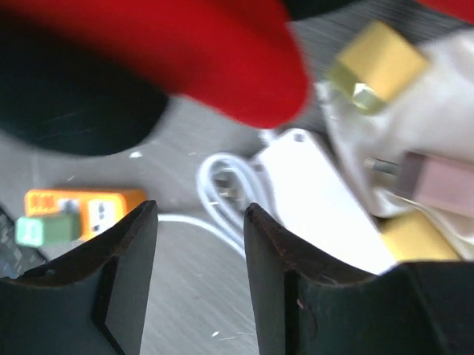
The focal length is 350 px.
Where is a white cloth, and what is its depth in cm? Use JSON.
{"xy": [471, 114], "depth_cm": 20.0}
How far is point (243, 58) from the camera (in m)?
0.111
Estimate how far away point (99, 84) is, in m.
0.086
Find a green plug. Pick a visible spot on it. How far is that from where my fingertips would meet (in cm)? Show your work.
Where the fingertips would meet: pixel (198, 208), depth: about 14.9 cm
Green plug: pixel (45, 230), depth: about 31.6 cm
Forward = object depth - fingertip depth = 31.6 - 14.9 = 16.7 cm
Right of the fingertips: about -14.3 cm
Down from the fingertips: about 4.0 cm
Straight-line distance = sqrt(forward^2 + right^2 + down^2) = sqrt(16.7^2 + (-14.3)^2 + 4.0^2) = 22.3 cm
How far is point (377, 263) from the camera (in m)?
0.206
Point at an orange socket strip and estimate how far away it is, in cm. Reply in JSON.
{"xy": [102, 206], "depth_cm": 33.3}
